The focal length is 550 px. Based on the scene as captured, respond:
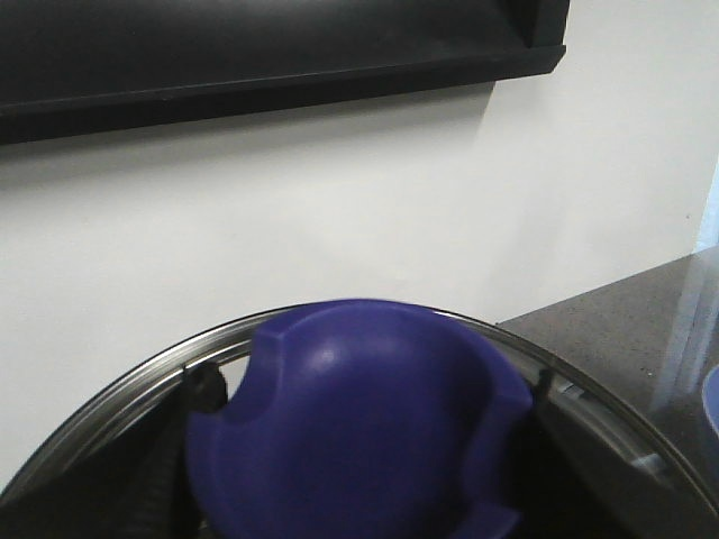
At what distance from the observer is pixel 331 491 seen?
0.097 metres

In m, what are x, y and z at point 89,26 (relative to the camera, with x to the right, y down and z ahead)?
(-0.153, -0.125, 0.316)

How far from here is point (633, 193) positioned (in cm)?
68.7

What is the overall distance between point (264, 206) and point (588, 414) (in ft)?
1.122

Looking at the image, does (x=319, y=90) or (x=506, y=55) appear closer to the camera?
(x=319, y=90)

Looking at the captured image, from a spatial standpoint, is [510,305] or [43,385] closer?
[43,385]

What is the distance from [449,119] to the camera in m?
0.514

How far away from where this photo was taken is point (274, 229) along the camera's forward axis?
0.471 meters

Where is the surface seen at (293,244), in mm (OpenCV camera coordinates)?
(-58, -3, 485)

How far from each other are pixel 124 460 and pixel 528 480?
0.063 m

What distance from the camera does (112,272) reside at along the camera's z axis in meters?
0.419

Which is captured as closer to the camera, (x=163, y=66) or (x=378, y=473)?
(x=378, y=473)

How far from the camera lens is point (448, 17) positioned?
42.3 centimetres

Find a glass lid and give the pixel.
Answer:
[357,431]

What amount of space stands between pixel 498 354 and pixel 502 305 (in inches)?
22.31

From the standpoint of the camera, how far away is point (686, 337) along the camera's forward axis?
2.086 feet

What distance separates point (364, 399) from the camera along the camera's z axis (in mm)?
110

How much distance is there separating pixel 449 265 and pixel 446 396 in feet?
1.586
